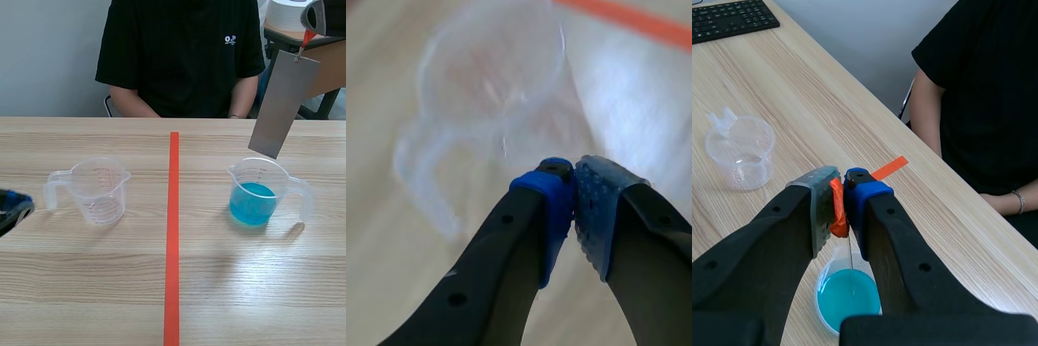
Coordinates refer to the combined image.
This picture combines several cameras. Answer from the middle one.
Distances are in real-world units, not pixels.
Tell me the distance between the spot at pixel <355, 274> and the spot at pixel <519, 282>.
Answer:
265 mm
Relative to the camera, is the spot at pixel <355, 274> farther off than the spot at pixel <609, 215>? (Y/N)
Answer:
Y
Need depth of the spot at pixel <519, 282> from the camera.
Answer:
83 mm
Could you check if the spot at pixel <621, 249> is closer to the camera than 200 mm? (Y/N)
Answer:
Y
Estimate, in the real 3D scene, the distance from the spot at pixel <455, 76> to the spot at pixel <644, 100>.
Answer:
168 mm
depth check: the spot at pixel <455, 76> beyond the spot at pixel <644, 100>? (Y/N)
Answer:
Y
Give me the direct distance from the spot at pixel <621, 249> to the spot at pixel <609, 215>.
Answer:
8 mm
